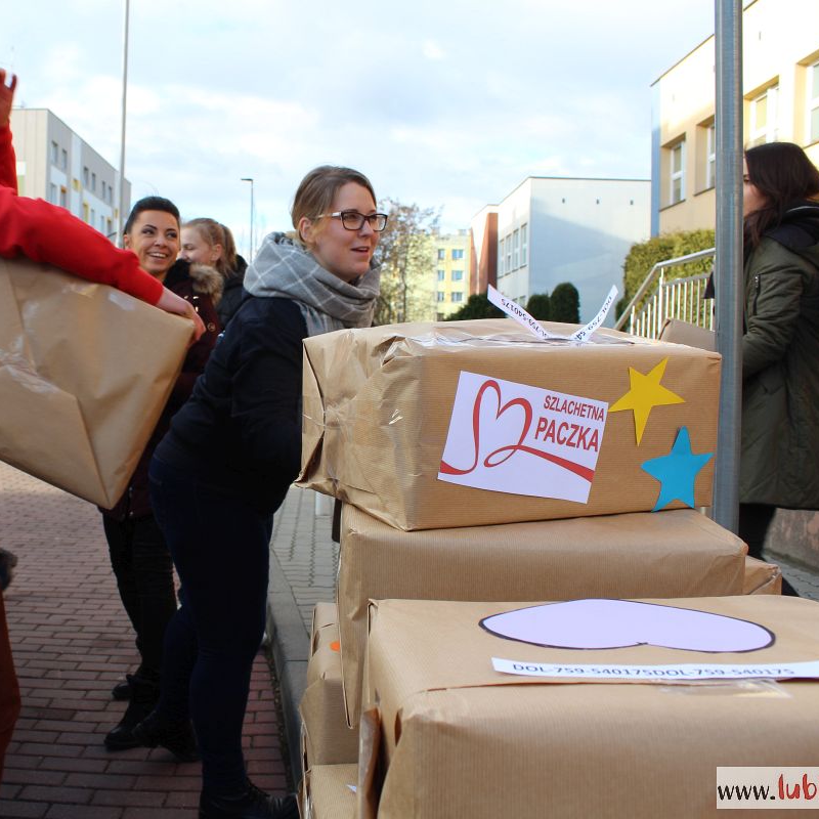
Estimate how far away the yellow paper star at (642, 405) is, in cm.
176.9
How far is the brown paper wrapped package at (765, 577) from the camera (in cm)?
195.6
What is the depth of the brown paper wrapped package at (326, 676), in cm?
208.0
